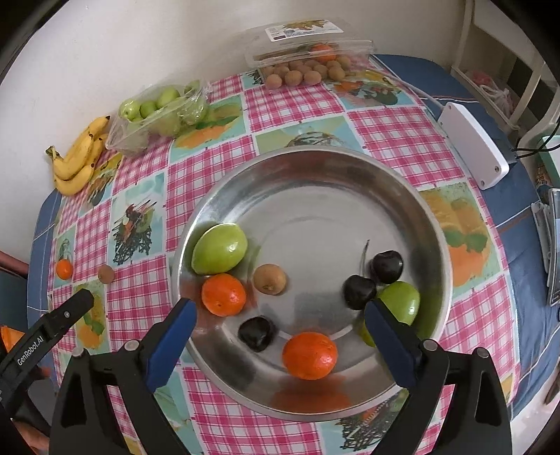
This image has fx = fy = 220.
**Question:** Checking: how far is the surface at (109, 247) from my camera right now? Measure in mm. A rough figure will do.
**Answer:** 246 millimetres.

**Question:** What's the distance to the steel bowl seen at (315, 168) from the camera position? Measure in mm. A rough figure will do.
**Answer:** 199 millimetres.

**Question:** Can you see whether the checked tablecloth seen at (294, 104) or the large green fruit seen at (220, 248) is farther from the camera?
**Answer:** The checked tablecloth.

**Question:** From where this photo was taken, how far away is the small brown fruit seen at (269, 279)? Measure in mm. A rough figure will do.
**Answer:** 169 millimetres.

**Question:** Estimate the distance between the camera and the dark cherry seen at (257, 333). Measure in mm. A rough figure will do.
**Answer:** 161 millimetres.

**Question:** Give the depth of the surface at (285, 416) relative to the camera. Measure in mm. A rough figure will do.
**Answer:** 124 millimetres.

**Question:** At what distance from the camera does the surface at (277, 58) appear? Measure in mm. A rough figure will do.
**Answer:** 202 millimetres.

